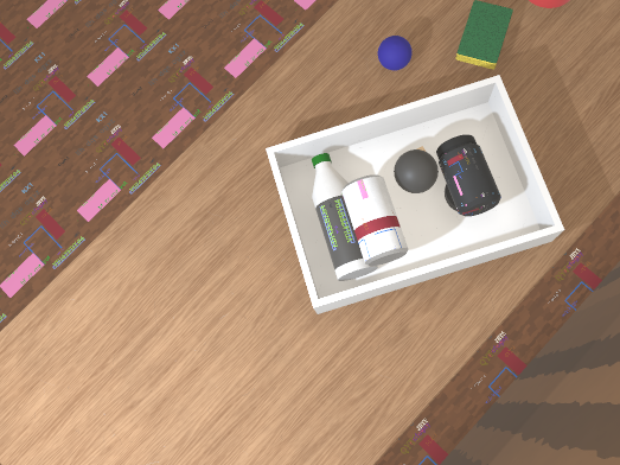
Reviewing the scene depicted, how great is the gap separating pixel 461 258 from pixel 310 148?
294 millimetres

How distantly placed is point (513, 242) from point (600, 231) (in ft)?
3.662

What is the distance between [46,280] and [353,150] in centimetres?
133.5

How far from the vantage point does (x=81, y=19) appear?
7.527 ft

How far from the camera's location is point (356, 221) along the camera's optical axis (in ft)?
3.242

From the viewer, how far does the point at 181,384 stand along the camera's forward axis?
1.055 meters

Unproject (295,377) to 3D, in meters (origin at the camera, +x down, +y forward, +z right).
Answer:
(0.221, 1.041, -0.022)

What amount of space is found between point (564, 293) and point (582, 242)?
0.160 meters

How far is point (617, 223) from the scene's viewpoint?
196.1cm

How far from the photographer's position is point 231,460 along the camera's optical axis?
1021 mm

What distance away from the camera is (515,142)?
3.429ft

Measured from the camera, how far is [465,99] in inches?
42.27

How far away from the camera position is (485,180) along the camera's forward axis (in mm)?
996

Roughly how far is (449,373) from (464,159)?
12.56 inches

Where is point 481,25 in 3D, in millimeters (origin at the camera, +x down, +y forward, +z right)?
(-344, 1123, 286)

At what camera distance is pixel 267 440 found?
1023mm

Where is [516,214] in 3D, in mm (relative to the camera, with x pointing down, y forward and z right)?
(-29, 1067, 324)
